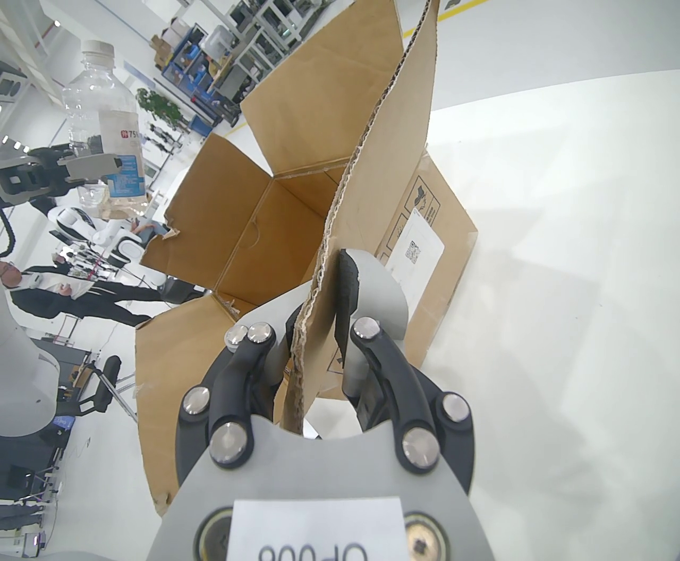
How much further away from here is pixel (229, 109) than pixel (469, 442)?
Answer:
about 458.8 centimetres
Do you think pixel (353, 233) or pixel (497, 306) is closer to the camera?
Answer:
pixel (353, 233)
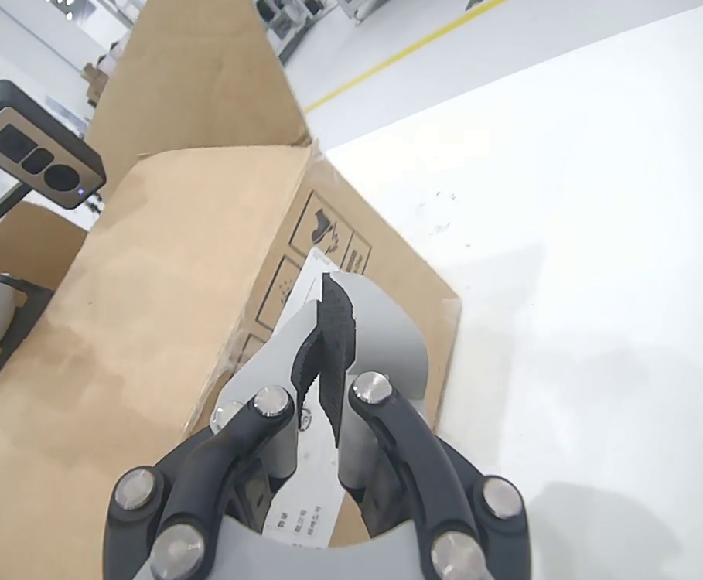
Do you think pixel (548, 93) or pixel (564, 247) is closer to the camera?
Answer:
pixel (564, 247)
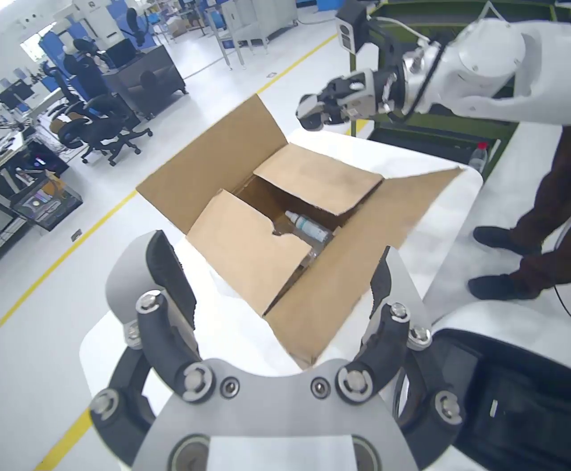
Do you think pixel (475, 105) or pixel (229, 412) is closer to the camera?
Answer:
pixel (229, 412)
